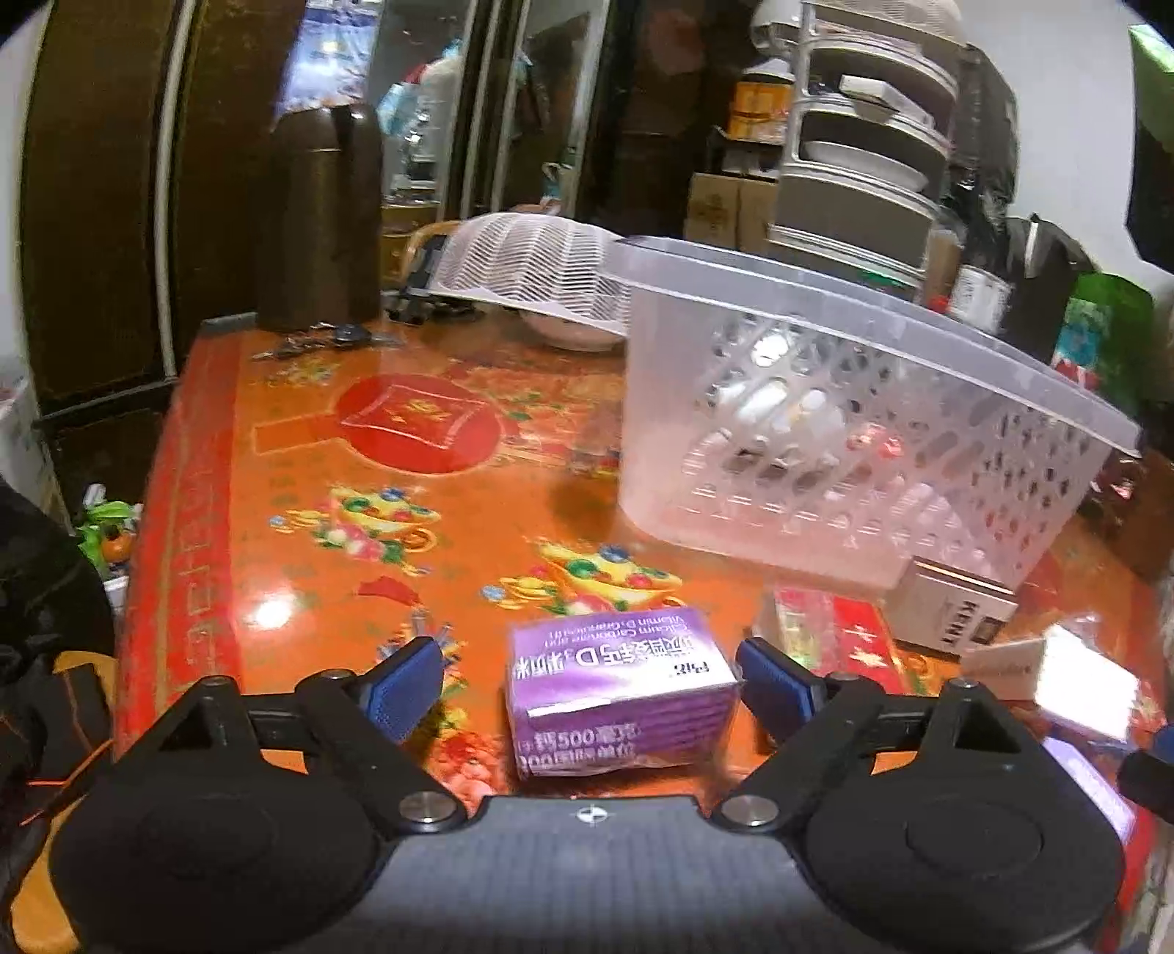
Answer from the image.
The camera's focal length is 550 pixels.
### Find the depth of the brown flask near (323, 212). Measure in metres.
0.445 m or so.

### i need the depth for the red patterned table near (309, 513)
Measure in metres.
About 0.237 m from the camera.

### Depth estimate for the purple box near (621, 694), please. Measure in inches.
4.8 in from the camera.

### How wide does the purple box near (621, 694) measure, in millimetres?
I'd say 55 mm.

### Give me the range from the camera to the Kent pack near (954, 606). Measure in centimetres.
Roughly 19.3 cm from the viewpoint.

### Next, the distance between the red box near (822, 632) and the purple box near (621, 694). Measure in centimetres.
Roughly 9.0 cm.

